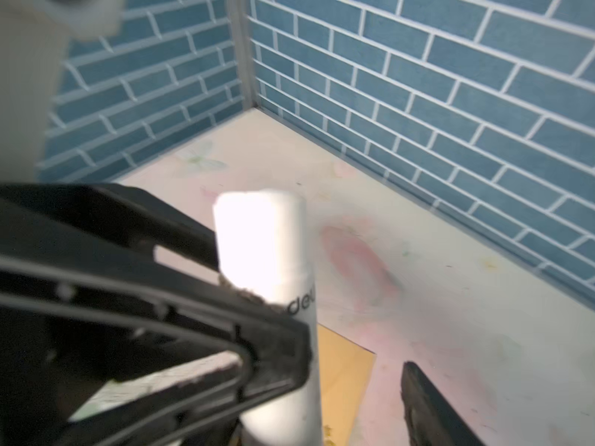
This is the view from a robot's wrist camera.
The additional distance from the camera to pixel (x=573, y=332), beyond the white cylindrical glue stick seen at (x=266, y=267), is 11.2 inches.
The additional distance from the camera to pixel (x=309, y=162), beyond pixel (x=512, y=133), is 9.0 inches.
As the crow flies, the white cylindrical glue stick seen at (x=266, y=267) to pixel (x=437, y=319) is 15.8 inches.
